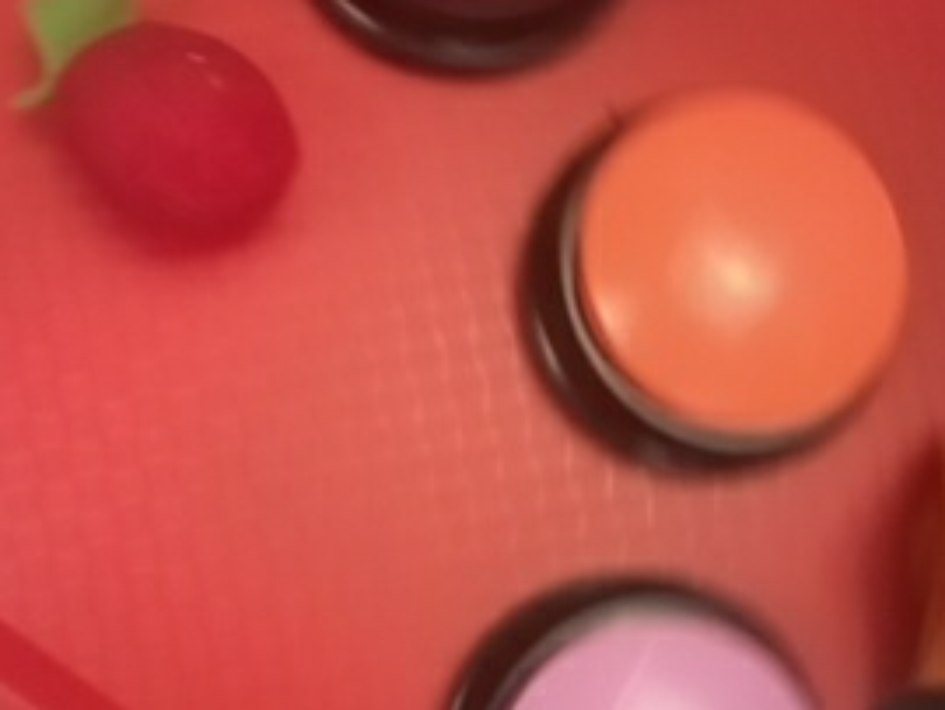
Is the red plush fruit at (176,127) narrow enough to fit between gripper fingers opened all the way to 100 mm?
Yes
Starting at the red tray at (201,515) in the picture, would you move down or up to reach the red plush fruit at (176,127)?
Up
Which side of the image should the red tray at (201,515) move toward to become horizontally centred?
Right
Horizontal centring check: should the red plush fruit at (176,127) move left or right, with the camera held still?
Right
